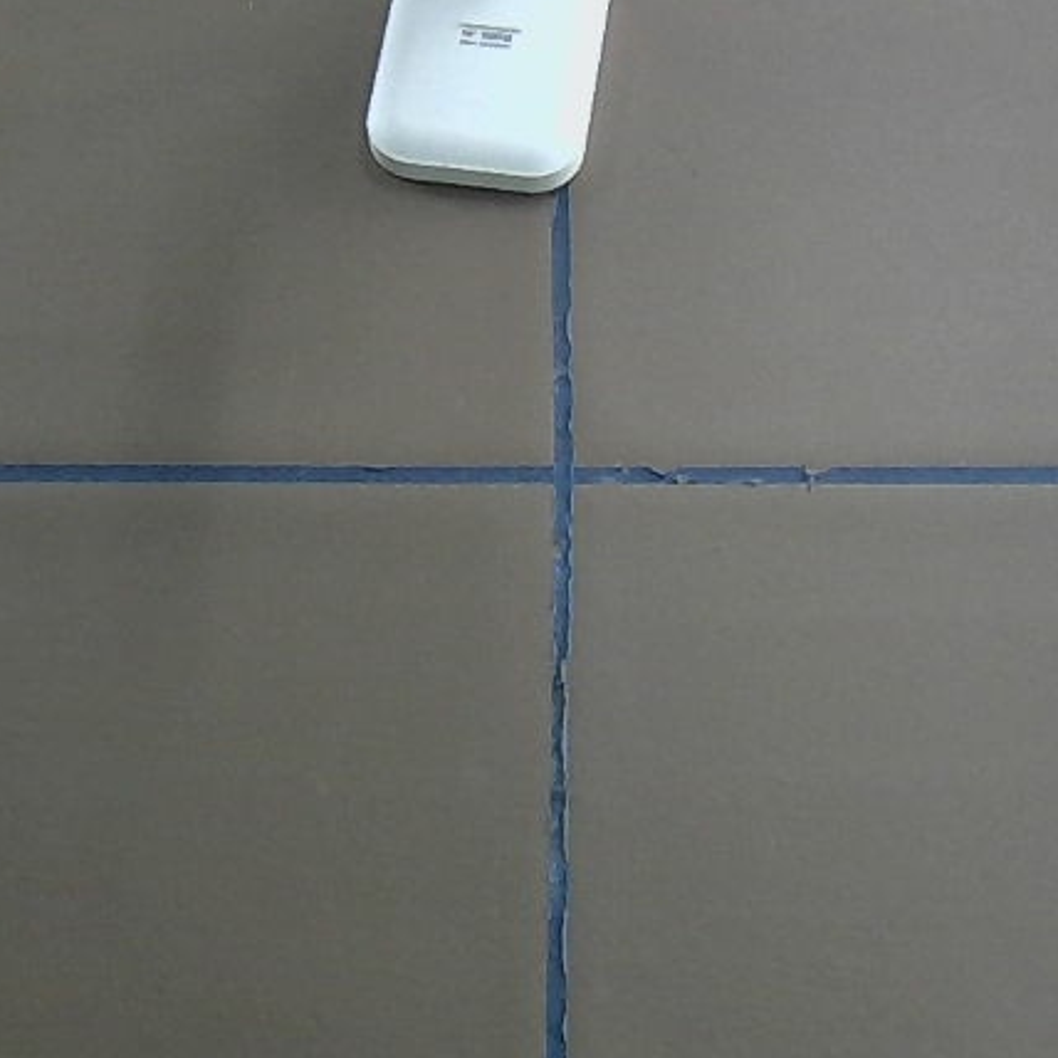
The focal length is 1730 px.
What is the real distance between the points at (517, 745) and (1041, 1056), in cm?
28.6
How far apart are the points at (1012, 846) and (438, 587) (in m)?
0.31
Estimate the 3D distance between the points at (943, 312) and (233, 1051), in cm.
52.9
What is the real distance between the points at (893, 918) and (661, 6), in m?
0.55
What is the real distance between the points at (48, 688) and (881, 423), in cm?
44.5
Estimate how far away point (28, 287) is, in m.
0.93
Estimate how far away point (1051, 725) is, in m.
0.85
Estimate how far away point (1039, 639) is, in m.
0.86
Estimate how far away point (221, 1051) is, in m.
0.79
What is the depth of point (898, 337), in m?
0.93
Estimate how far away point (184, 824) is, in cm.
82.8
